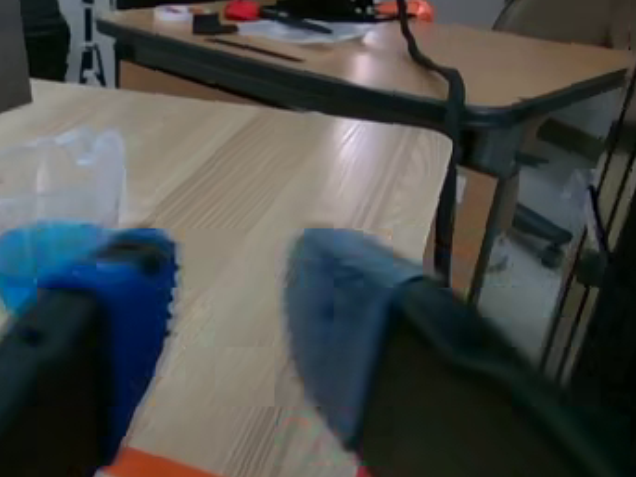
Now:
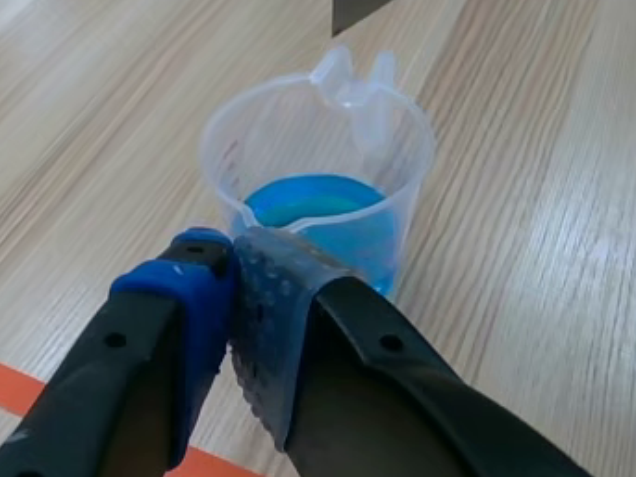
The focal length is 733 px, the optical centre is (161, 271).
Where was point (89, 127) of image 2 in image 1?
out of view
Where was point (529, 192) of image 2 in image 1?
[225, 253]
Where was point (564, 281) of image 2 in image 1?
[235, 299]
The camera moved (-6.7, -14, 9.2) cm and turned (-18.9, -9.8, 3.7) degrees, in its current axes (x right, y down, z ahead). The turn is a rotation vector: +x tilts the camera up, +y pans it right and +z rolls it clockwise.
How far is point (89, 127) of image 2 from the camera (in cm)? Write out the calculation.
Same point in image 1: out of view, so can't triangulate
Depth by eye ≈ 47.1 cm
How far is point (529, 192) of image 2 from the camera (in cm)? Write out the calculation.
Same point in image 1: (225, 253)
Lens distortion: small
Corrected for the turn = (225, 253) rotated by (18.9, 9.8, -3.7) degrees = (355, -14)
Parallax in y = -14 − 192 = -206 px
Pixels from centre = -14 − 271 = -285 px
Depth = (focal length × move down − pixels from centre × move ahead) ÷ parallax = (733 × (-14) − (-285) × 9.2) ÷ (-206) = (-10262 − (-2622)) ÷ (-206) = -7640 ÷ (-206) = 37.1 cm
